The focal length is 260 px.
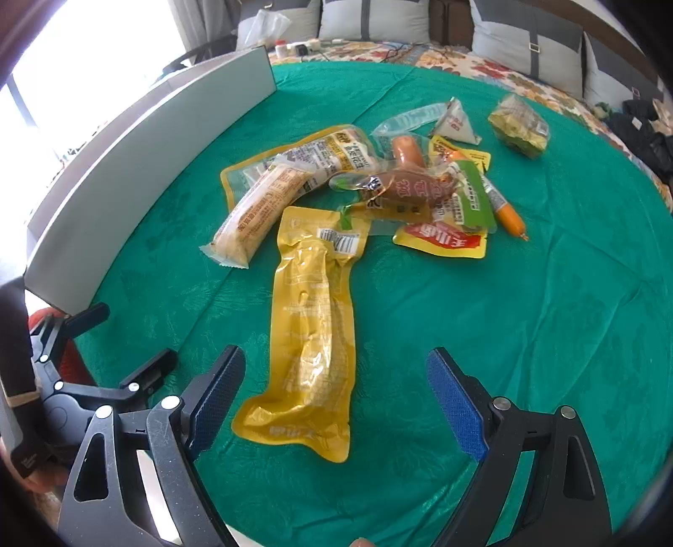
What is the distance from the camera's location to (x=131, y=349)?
17.0cm

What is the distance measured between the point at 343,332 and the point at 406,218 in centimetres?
8.8

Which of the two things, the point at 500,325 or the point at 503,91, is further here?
the point at 503,91

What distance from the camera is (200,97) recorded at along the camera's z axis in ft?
0.794

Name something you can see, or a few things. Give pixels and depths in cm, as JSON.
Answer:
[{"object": "long box", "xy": [139, 168], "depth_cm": 21.8}, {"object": "flat packet", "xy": [319, 155], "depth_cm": 20.5}, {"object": "long pouch", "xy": [313, 327], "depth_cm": 14.2}, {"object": "small bag", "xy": [520, 126], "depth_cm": 18.5}, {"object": "round tabletop", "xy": [547, 319], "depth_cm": 13.6}, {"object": "wrapped bar", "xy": [260, 206], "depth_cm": 17.8}]

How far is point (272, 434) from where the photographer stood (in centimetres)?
11.3

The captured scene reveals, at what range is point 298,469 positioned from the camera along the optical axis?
12.0cm

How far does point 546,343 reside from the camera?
0.422 ft

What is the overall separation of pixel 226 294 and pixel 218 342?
3.7 centimetres

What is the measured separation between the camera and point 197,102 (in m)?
0.241

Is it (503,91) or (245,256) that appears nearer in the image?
(245,256)

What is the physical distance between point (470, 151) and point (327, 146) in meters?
0.150

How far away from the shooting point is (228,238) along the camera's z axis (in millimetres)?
172

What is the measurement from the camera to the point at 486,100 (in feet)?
0.963

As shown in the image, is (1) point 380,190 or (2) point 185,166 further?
(2) point 185,166

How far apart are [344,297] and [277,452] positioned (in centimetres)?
10.4

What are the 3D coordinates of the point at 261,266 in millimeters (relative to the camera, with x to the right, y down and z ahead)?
(-53, -9, 188)

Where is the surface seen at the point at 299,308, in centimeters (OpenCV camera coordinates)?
(-1.9, 1.7, 15.0)
